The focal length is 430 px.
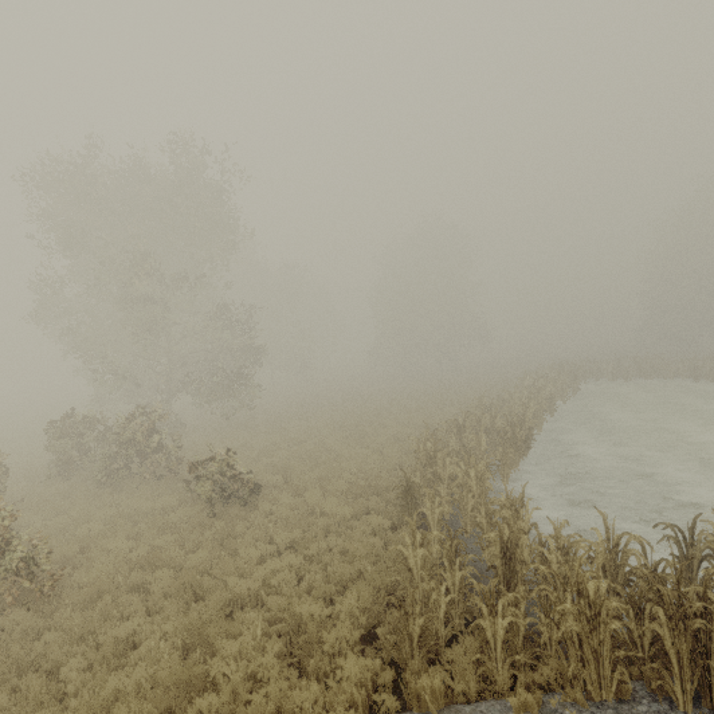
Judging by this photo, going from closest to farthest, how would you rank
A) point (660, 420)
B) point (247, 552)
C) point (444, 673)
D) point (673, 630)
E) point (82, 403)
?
point (673, 630), point (444, 673), point (247, 552), point (660, 420), point (82, 403)

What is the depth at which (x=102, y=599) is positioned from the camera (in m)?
8.12

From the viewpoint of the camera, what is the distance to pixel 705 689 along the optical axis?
217 inches

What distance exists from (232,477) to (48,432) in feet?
33.4

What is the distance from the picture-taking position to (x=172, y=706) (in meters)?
6.03

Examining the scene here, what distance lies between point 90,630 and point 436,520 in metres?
7.28

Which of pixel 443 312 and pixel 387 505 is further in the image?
pixel 443 312

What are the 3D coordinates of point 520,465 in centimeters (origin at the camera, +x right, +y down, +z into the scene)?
(610, 410, 1681)

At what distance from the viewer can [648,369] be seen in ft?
114

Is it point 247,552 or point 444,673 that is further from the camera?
point 247,552

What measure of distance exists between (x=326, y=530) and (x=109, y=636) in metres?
5.74

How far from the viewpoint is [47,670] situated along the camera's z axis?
7084 millimetres

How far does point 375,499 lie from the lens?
42.0 ft

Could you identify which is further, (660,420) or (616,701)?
(660,420)

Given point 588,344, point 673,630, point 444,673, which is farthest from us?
point 588,344

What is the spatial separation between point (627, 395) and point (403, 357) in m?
22.8

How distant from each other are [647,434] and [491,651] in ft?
59.2

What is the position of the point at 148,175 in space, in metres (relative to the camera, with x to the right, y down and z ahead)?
(-11.54, -10.00, 22.75)

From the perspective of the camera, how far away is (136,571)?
9.50m

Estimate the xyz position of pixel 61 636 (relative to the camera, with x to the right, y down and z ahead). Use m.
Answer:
(-5.32, 5.01, 7.42)

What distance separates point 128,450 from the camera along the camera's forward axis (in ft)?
51.3

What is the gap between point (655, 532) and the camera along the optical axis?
11.3m
